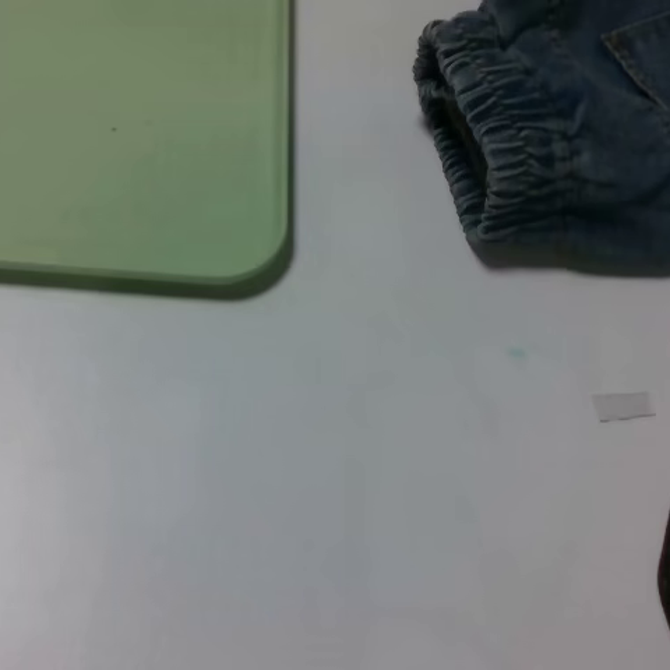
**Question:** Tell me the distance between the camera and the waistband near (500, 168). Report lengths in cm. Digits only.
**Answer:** 38.4

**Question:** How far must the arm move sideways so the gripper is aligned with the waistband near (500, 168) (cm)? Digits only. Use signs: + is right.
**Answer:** 9.6

